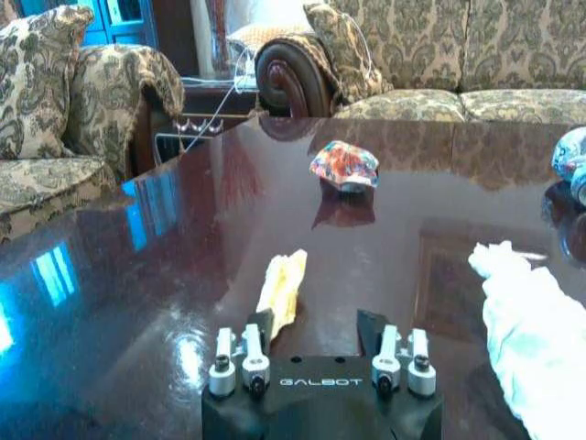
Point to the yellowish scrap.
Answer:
(282, 290)

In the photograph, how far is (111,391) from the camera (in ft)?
0.635

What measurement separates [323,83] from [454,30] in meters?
0.733

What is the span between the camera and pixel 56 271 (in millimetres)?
302

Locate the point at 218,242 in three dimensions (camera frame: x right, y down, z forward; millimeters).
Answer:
(-86, 16, 334)

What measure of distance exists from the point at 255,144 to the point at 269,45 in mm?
724

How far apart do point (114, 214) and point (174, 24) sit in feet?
6.999

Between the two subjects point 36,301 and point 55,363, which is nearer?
point 55,363

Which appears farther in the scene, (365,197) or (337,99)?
(337,99)

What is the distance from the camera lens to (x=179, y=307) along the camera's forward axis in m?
0.254

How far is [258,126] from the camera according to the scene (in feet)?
2.522

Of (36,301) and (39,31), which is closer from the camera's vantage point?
(36,301)

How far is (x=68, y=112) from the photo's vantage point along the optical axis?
88.2cm

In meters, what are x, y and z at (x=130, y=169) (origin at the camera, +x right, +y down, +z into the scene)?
(-0.506, -0.124, 0.911)

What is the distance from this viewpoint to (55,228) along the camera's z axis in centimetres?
36.9

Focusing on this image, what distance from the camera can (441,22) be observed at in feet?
4.698

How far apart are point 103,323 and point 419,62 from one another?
1.604 metres

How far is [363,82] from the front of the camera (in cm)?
129.7
